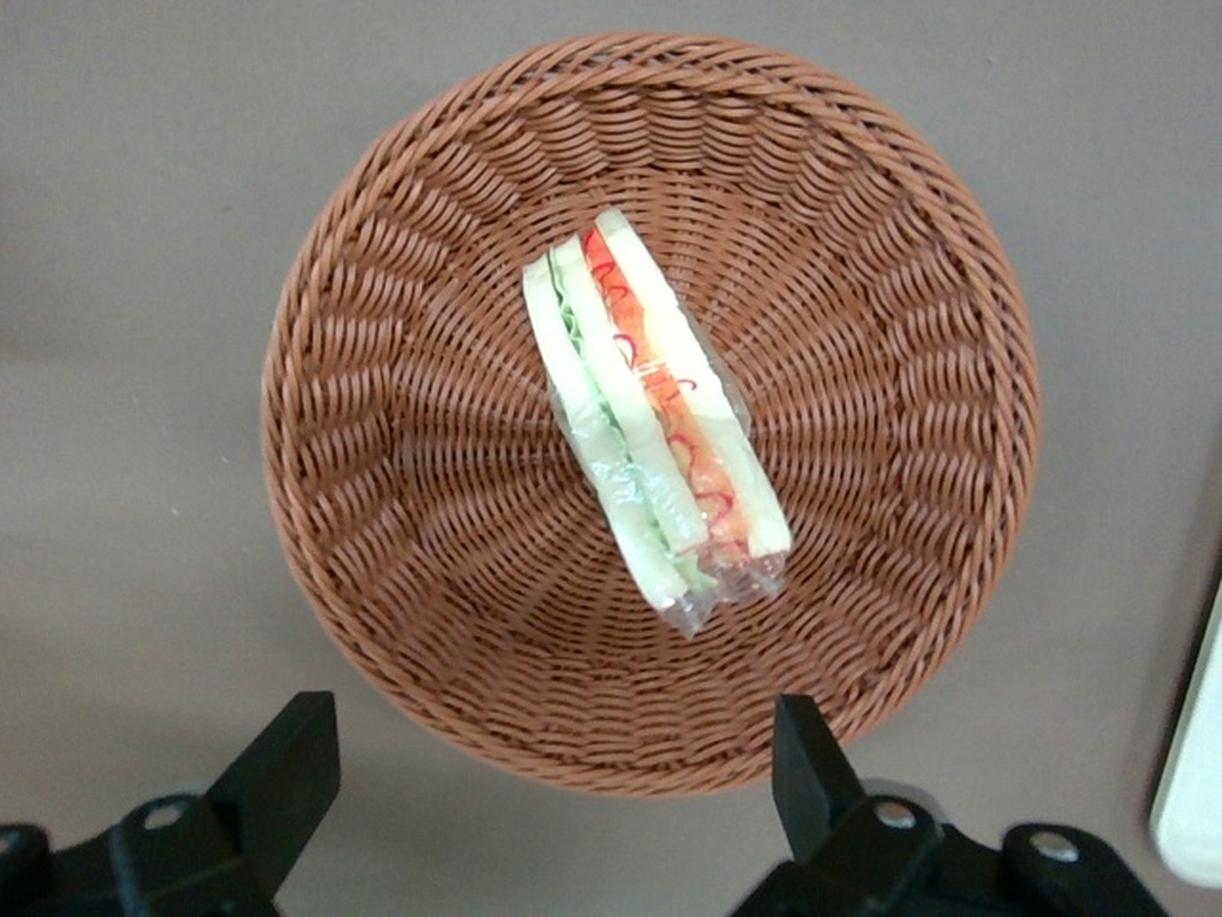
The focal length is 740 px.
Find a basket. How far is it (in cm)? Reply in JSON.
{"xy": [401, 574], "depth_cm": 32.3}
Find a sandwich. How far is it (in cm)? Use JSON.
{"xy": [650, 446], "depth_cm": 22.5}
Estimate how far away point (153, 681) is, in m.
0.363
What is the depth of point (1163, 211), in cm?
31.2
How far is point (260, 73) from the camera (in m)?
0.302
